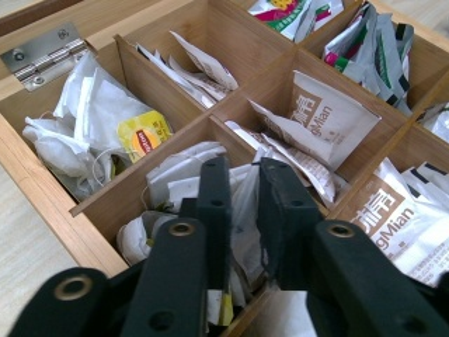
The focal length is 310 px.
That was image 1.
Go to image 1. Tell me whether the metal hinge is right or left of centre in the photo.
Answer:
left
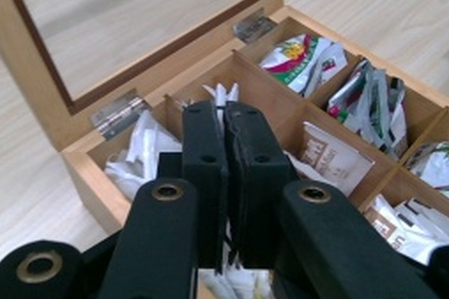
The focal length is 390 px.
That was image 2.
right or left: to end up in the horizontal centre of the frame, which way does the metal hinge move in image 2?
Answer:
right
